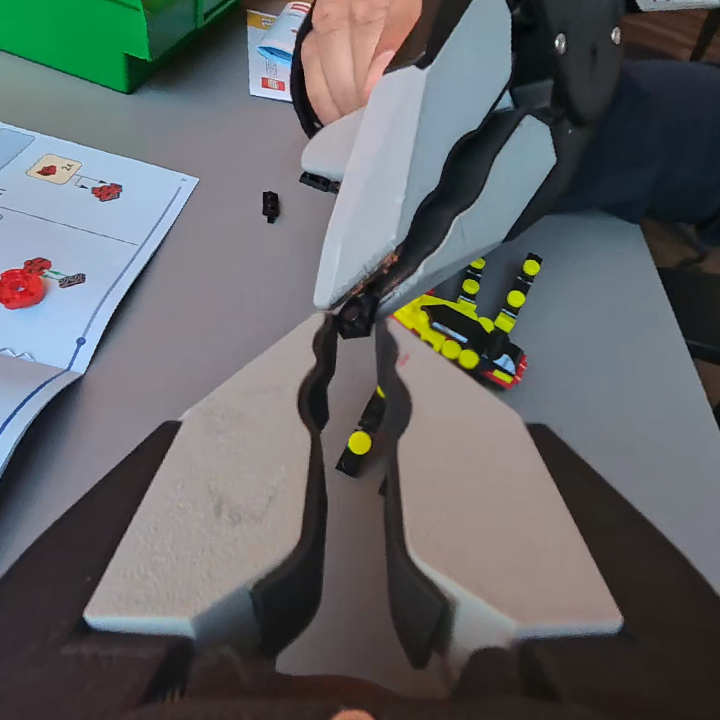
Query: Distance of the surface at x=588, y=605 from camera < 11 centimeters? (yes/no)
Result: yes
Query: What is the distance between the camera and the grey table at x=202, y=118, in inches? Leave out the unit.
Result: 12.5
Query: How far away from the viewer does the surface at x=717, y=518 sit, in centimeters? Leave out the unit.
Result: 22.1
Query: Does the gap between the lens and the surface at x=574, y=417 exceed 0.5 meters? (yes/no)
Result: no
